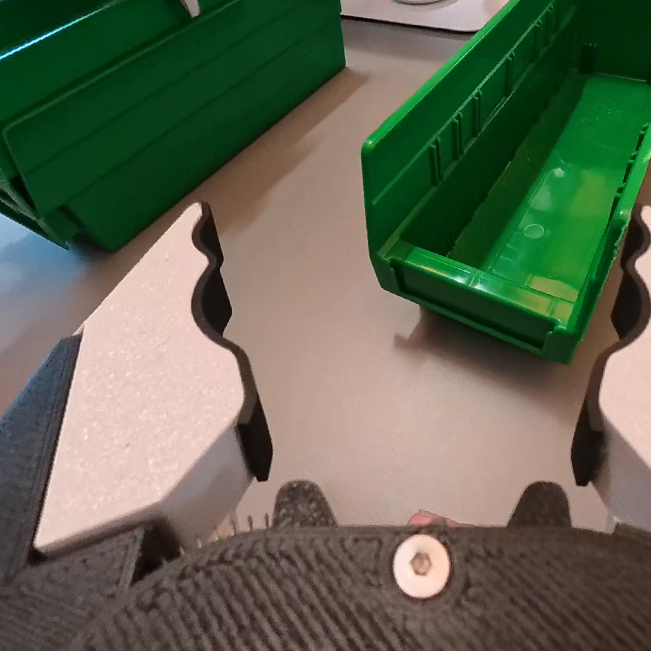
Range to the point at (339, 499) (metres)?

About 0.217 metres

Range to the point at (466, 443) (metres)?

About 0.212 metres

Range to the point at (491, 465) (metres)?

About 0.204 metres

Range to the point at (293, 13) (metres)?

About 0.344 metres

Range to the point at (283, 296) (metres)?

About 0.286 metres

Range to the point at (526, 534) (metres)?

About 0.054 metres

